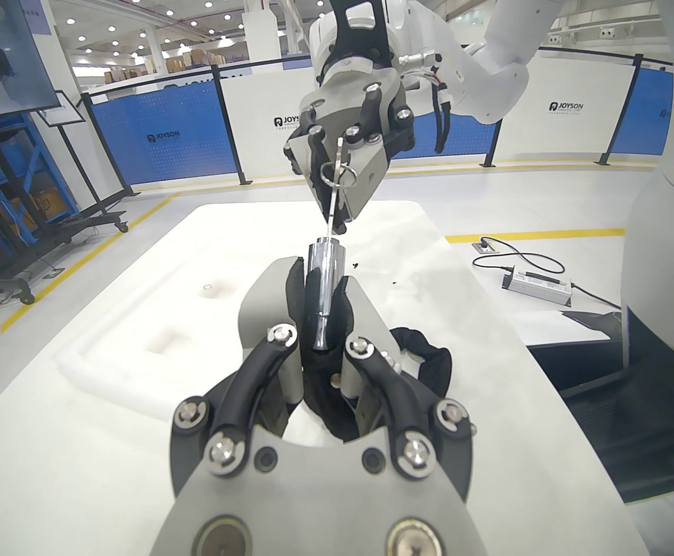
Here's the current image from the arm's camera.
**Depth estimate for the thin silver key at (331, 212), please. Report lengths in m. Return JSON.**
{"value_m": 0.13}

**If I'm looking through this camera, how far away is the spot at (130, 58) in m? Return JSON.**
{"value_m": 3.40}

**Hey, which is nearer the camera, the spot at (206, 129) or the cylindrical lock at (324, 279)? Return JSON.**
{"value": "cylindrical lock at (324, 279)"}

